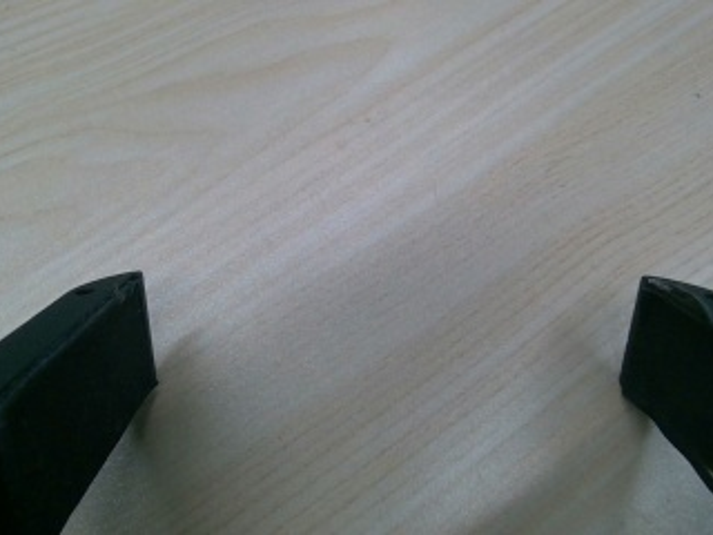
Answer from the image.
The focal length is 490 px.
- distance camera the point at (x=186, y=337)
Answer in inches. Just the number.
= 4.0
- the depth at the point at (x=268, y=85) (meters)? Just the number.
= 0.132
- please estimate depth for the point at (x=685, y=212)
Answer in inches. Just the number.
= 4.6
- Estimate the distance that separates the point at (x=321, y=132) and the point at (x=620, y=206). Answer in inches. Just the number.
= 3.0
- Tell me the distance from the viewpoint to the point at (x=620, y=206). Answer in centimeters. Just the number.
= 11.7
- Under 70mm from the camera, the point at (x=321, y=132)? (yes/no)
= no
